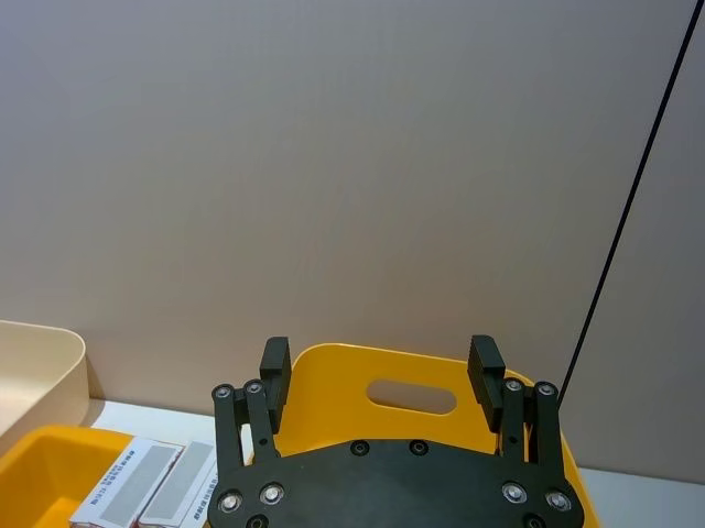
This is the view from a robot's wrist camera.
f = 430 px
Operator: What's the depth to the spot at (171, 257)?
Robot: It's about 0.380 metres away.
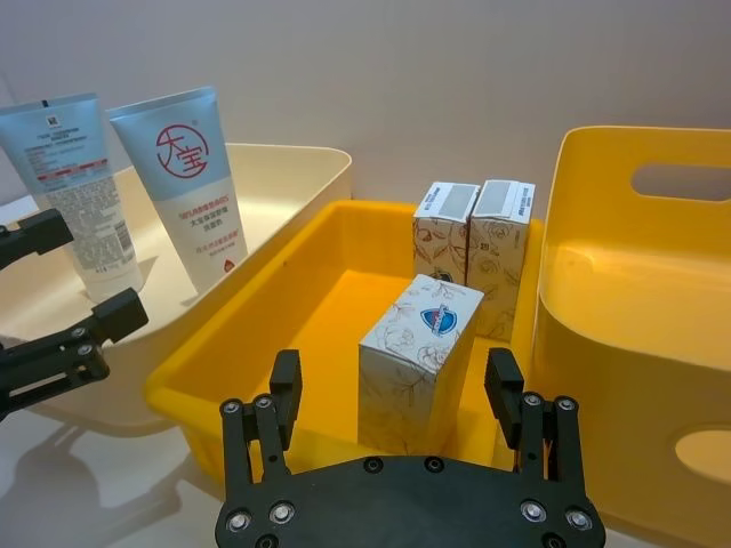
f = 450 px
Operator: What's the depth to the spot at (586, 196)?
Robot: It's about 0.403 metres away.
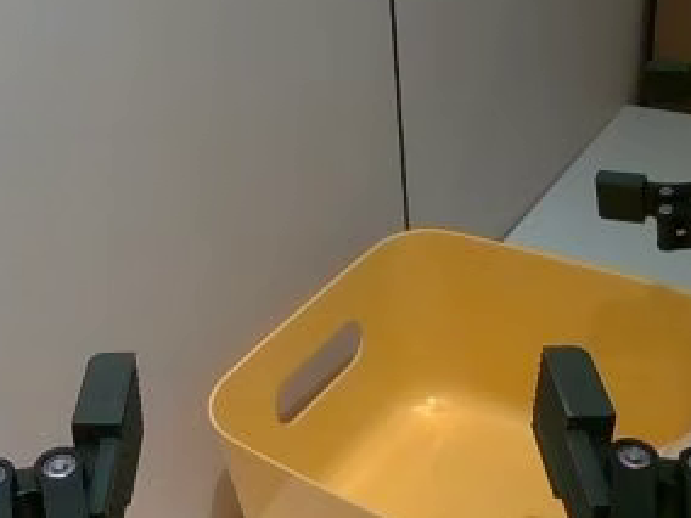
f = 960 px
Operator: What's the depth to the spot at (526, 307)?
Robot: It's about 0.554 metres away.
